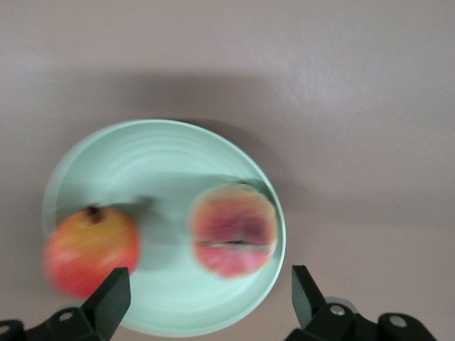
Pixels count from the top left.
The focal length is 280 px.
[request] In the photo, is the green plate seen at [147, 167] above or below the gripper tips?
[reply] In the photo, the green plate seen at [147, 167] is above the gripper tips.
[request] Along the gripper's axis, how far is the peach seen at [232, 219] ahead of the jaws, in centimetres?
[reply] 6.2 cm in the pointing direction.
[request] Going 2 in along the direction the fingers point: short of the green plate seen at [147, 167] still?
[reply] yes
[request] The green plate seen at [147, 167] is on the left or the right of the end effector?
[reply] left
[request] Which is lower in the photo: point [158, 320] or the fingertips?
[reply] In the photo, point [158, 320] appears lower than the fingertips.
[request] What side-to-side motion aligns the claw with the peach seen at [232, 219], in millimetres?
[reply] Close to 14 mm right.
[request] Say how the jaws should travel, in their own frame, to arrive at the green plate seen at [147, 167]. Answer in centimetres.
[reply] Go 6.9 cm left, 5.1 cm up and 11.6 cm forward.
